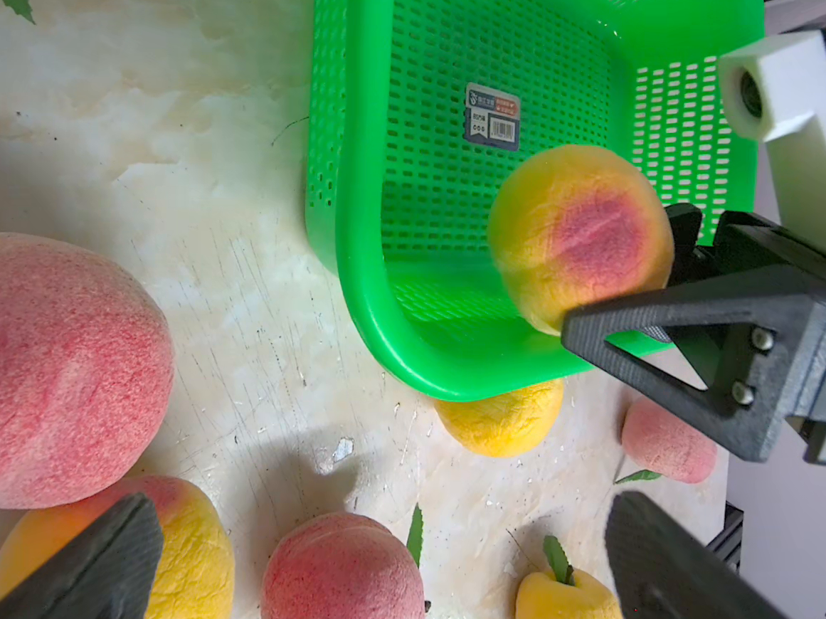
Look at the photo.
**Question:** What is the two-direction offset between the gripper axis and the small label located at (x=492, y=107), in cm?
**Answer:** Move 7.6cm to the right and 2.8cm up.

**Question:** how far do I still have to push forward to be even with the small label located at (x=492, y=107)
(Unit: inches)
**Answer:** Approx. 10.0in.

